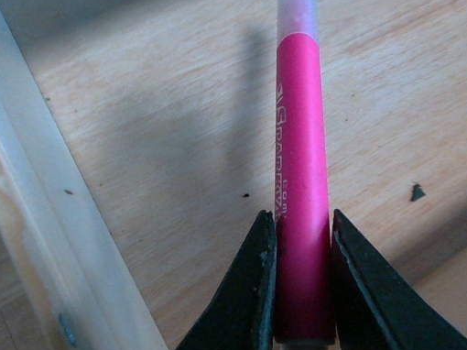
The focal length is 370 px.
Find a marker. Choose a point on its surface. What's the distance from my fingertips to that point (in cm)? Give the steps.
Where the fingertips would meet: at (297, 221), depth ≈ 10.2 cm
Marker: at (304, 312), depth ≈ 8.3 cm
Forward = object depth - fingertip depth = 8.3 - 10.2 = -1.9 cm
Right of the fingertips ≈ 0.0 cm
Down from the fingertips ≈ 1.8 cm
Straight-line distance = √(forward² + right² + down²) = √((-1.9)² + 0.0² + 1.8²) = 2.6 cm
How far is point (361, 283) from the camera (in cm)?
7.1
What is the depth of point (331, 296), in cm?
8.8
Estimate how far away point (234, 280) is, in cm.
7.1
